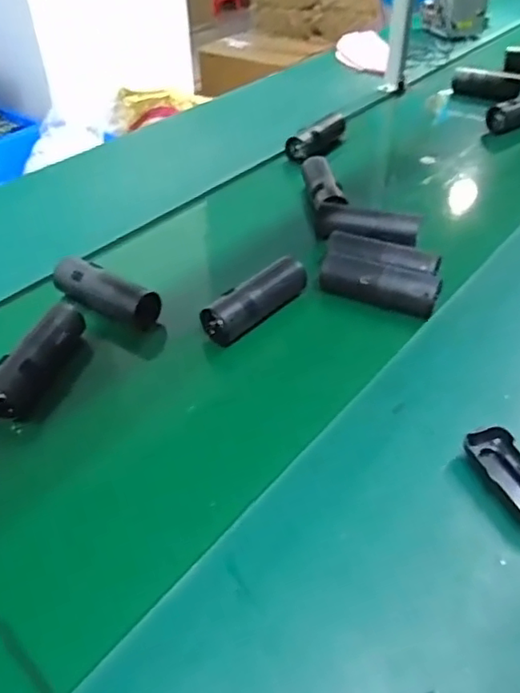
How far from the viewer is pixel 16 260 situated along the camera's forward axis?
1290mm

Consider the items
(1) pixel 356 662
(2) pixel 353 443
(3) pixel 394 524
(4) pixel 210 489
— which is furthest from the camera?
(4) pixel 210 489

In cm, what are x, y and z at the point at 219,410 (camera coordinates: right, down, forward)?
(-5.8, 9.3, 85.4)

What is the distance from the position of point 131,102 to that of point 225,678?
1.978m

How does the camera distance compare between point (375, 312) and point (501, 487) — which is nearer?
point (501, 487)

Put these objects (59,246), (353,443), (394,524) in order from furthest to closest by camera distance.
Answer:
(59,246) → (353,443) → (394,524)

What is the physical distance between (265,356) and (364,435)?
0.244 m

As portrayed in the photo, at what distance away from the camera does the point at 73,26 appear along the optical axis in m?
1.999

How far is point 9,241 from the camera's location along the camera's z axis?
128.6cm

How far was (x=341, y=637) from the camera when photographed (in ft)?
1.574

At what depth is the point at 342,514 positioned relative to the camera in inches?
22.83

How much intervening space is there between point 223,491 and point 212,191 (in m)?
0.785

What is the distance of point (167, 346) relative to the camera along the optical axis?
2.754ft

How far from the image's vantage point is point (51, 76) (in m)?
2.001

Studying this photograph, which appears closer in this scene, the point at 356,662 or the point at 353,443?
the point at 356,662

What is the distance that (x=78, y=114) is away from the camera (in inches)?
81.95

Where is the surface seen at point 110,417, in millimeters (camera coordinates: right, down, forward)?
(-199, 95, 787)

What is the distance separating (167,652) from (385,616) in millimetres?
184

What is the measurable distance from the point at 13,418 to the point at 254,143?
89.7 cm

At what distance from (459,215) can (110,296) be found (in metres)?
2.074

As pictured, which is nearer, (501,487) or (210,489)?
(501,487)

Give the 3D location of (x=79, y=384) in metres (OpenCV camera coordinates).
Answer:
(-0.237, 0.051, 0.778)

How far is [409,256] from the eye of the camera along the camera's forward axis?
85.6 cm
